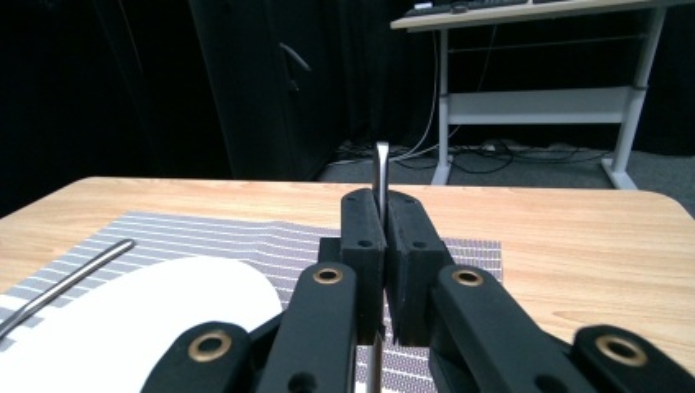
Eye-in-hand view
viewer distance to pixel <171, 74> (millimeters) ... 1297
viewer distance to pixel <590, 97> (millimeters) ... 1408
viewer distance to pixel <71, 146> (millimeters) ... 1226
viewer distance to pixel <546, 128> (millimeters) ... 1777
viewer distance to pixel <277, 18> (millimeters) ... 1369
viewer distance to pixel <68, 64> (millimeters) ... 1185
